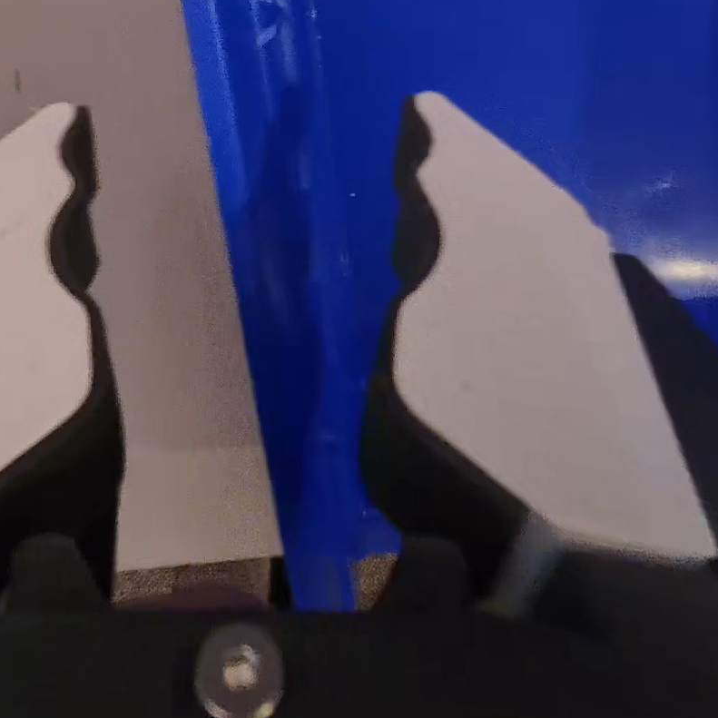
- the spot at pixel [64, 77] distance from lens: 19 cm
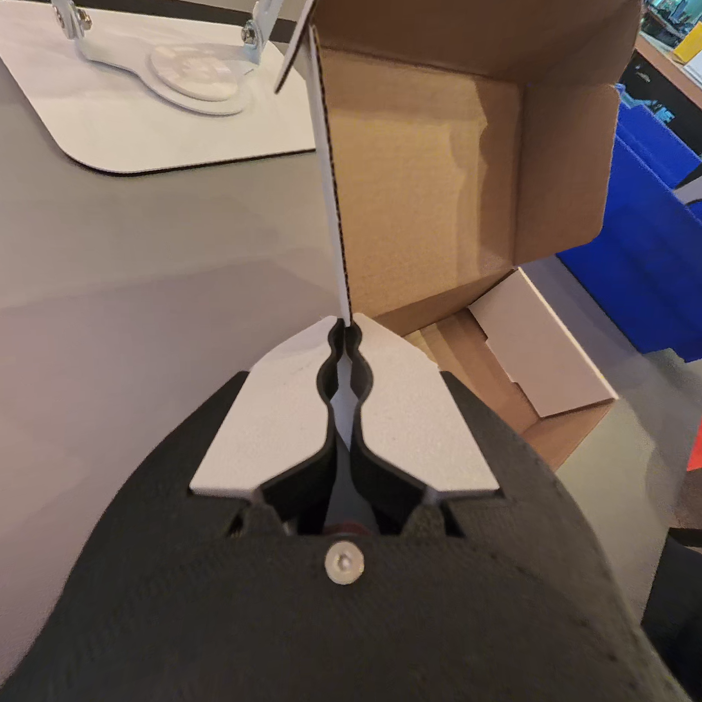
- the table near [133, 273] distance from lens: 17 cm
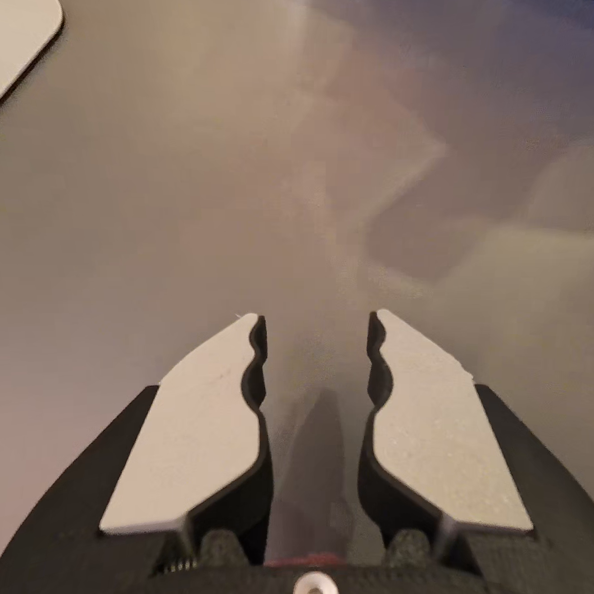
- the grey table near [166, 193] distance from lens: 20 cm
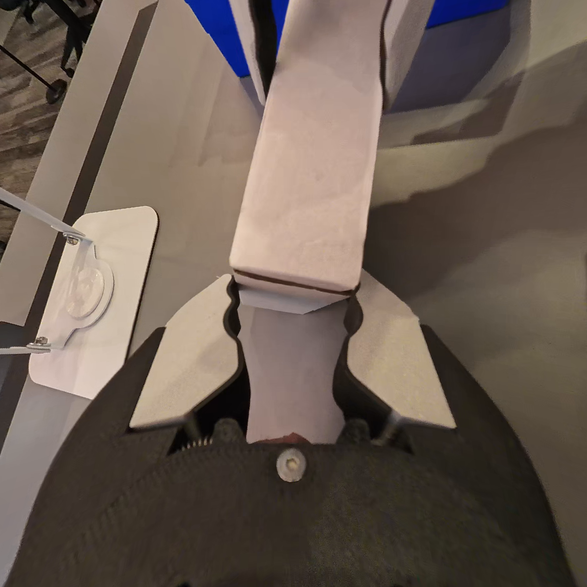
- the grey table near [190, 136] distance from lens: 31 cm
